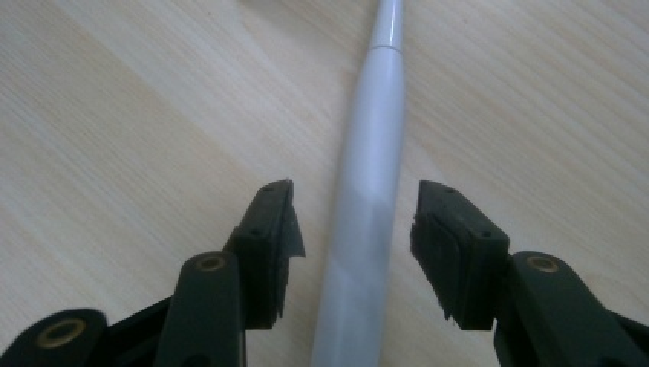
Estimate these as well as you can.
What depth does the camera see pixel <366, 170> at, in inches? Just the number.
5.5
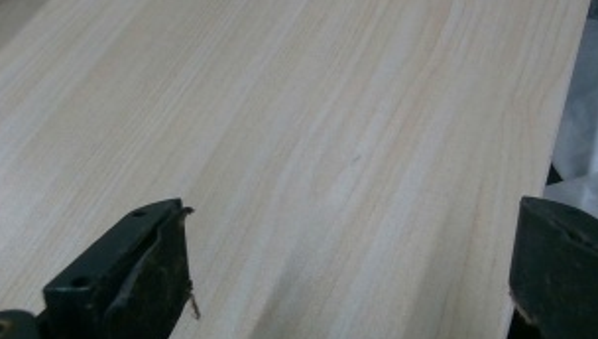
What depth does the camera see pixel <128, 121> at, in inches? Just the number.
6.9
